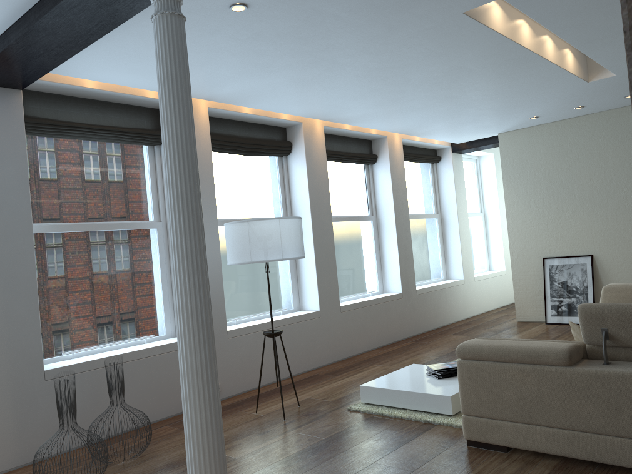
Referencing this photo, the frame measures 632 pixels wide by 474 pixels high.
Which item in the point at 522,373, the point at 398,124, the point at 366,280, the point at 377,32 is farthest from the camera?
the point at 366,280

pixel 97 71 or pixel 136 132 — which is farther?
pixel 136 132

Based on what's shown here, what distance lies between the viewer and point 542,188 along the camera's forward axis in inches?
331

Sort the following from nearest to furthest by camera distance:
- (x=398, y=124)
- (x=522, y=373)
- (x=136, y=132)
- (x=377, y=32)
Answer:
1. (x=522, y=373)
2. (x=377, y=32)
3. (x=136, y=132)
4. (x=398, y=124)

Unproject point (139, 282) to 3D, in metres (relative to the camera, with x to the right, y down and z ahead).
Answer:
(-1.71, 0.44, 5.38)

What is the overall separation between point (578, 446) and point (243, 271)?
13.1 ft

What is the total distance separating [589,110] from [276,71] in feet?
16.6

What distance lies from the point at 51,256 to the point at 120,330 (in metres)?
0.94

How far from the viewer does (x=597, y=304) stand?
11.0ft

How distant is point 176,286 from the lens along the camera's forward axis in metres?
2.60

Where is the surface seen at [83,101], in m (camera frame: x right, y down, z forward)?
(-2.12, -1.24, 5.06)

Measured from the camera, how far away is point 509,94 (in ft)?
20.9

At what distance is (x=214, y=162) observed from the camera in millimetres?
6232

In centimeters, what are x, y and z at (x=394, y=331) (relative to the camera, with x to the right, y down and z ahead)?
(112, 135, 793)

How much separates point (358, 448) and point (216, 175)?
3487mm

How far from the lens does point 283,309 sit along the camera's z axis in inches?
265

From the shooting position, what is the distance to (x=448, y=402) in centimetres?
436

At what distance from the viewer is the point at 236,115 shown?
20.3ft

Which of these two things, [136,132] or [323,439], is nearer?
[323,439]

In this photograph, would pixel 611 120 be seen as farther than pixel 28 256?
Yes

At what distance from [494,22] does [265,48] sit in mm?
1789

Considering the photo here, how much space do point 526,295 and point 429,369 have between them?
426cm

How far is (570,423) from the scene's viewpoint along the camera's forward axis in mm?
3300
